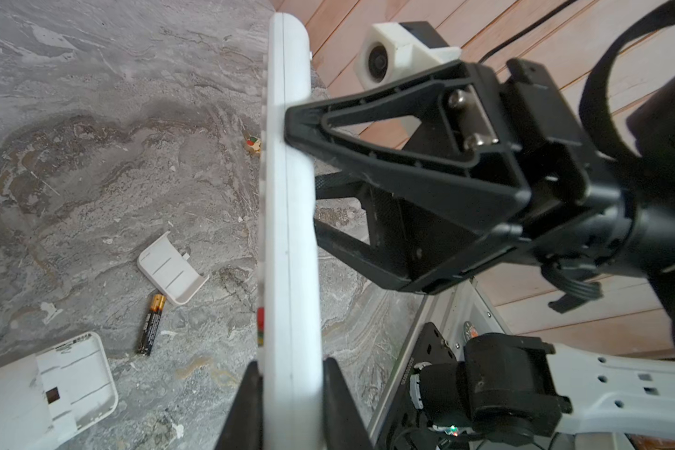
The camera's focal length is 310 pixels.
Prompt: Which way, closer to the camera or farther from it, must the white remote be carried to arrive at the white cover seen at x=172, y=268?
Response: Farther

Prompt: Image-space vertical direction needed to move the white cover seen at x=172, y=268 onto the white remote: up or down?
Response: Up

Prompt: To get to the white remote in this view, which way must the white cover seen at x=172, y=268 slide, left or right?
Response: Right

